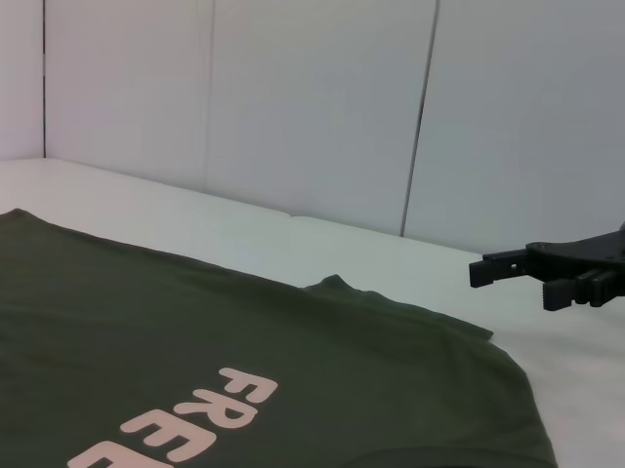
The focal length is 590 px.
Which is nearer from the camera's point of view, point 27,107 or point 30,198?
point 30,198

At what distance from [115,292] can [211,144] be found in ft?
1.71

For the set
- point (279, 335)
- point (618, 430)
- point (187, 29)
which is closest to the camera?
point (618, 430)

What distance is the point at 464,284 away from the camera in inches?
27.71

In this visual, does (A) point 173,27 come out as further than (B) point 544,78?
Yes

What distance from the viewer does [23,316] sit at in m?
0.49

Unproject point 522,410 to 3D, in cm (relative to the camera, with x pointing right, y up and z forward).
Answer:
(15.0, -12.1, 41.7)

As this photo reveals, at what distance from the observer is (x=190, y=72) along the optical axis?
1.02 metres

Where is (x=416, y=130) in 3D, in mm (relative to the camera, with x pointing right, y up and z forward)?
(159, 156, 861)

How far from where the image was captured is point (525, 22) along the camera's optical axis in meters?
0.77

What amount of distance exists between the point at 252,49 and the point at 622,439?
76.6cm

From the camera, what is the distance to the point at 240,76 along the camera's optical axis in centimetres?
97.7

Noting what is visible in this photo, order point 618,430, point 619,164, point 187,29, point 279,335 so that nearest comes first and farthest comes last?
1. point 618,430
2. point 279,335
3. point 619,164
4. point 187,29

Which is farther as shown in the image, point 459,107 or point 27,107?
point 27,107

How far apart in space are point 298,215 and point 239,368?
1.826ft

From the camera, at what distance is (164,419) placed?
0.37 meters

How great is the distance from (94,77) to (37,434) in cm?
91.0

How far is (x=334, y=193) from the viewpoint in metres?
0.94

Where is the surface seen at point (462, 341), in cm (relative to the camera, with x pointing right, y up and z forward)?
(13.2, -8.8, 50.5)

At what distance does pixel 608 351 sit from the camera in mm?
552

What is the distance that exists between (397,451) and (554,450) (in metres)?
0.10

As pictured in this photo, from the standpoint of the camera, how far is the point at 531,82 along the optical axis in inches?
30.74

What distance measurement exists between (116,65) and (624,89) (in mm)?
823
